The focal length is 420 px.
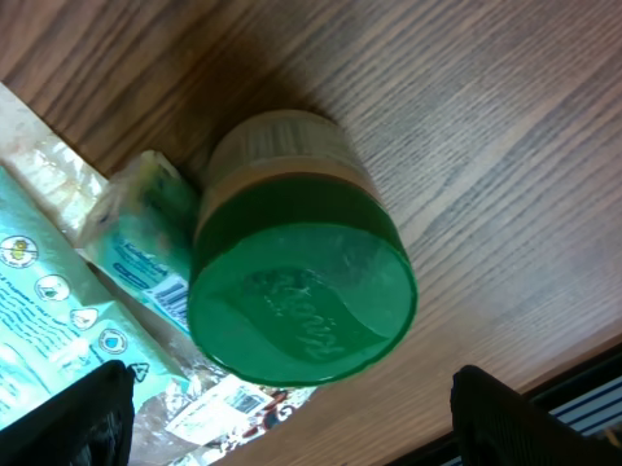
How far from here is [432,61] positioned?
166 mm

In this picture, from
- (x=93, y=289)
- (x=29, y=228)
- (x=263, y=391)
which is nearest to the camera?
(x=29, y=228)

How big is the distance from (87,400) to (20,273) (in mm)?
113

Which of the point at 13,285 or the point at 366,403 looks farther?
the point at 366,403

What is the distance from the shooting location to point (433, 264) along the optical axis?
0.750ft

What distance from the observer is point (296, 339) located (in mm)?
125

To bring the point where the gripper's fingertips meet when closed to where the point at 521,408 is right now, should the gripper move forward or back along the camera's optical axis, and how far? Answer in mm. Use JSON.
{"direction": "back", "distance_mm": 22}

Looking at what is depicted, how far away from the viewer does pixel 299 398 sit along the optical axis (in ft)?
0.863

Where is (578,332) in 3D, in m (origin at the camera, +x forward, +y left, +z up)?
(0.279, -0.176, -0.065)

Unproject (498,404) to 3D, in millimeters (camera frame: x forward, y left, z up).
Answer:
(79, -35, -32)

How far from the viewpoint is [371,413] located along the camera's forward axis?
0.305m

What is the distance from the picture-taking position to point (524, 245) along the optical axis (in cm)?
22.8

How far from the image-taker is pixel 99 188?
175 millimetres

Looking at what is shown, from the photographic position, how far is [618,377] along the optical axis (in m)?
0.282

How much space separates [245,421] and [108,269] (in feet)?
0.498

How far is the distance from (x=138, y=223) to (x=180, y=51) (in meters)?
0.066

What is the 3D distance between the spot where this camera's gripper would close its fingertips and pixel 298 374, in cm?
4.0

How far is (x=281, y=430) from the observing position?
12.00 inches

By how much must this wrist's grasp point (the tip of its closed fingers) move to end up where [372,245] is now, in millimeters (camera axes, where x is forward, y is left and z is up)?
(13, -18, 31)

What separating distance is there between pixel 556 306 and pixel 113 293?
0.254 meters

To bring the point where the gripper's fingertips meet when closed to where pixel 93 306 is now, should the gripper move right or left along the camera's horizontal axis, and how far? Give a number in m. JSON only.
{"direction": "left", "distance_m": 0.089}

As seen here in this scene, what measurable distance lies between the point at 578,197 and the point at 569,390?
0.160m

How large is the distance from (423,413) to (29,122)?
11.99 inches

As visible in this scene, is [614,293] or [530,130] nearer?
[530,130]

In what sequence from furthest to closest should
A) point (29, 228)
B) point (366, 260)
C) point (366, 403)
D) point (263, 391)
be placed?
point (366, 403) → point (263, 391) → point (29, 228) → point (366, 260)

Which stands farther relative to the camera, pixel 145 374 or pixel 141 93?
pixel 145 374

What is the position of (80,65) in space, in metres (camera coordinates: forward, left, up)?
(0.150, 0.084, 0.061)
